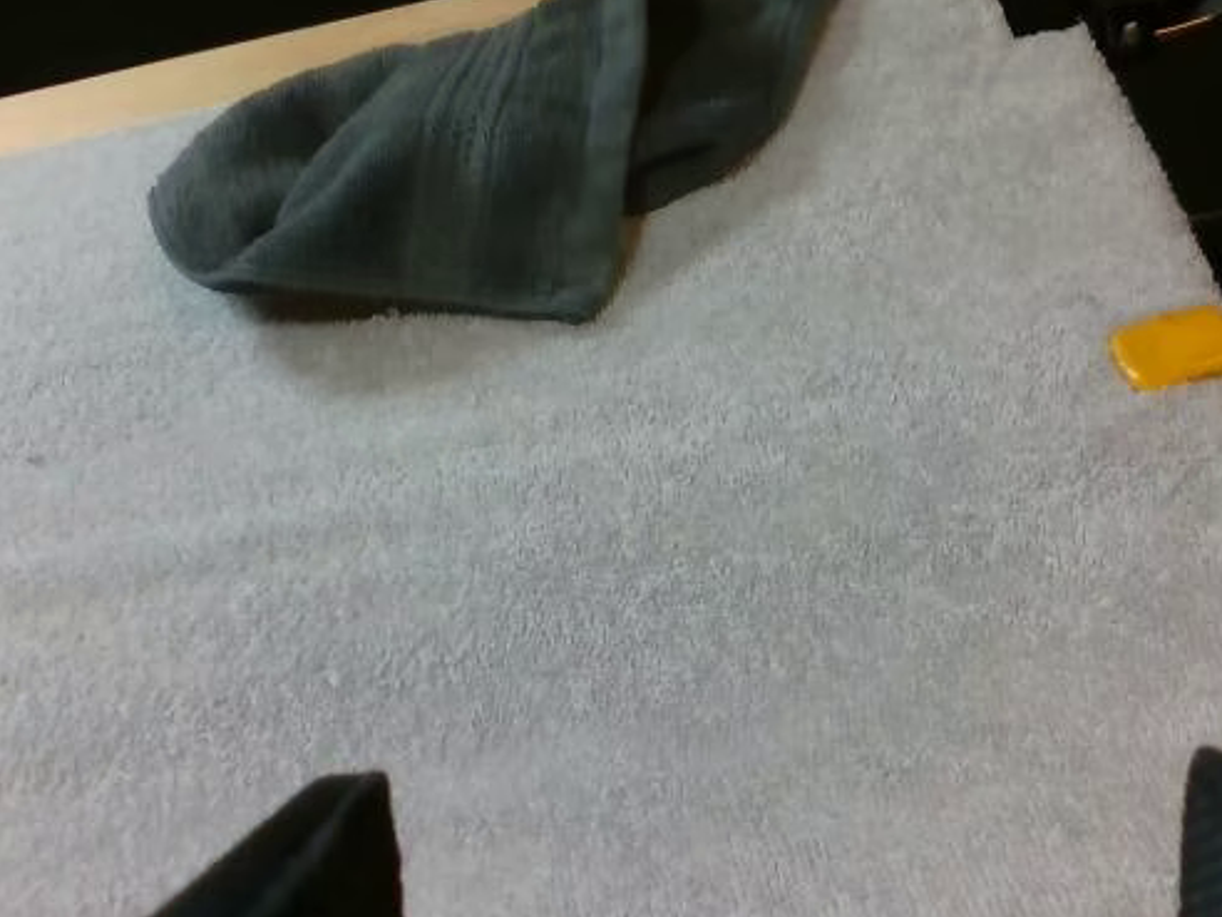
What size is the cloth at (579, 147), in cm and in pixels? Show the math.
True size ~ 23.5 cm
Edge pixels: (203, 283), (806, 66)
Size in the image = sqrt((806 - 203)**2 + (283 - 66)**2) = 641 px
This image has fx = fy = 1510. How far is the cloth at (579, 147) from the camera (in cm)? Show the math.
Distance from the camera = focal length * true size / size in the image = 1510 * 23.5 / 641 = 55.4 cm
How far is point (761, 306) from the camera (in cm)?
48.8
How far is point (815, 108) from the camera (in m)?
0.561
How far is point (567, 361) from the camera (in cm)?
48.7
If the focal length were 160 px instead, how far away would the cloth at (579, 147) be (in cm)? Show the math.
Distance from the camera = focal length * true size / size in the image = 160 * 23.5 / 641 = 5.9 cm
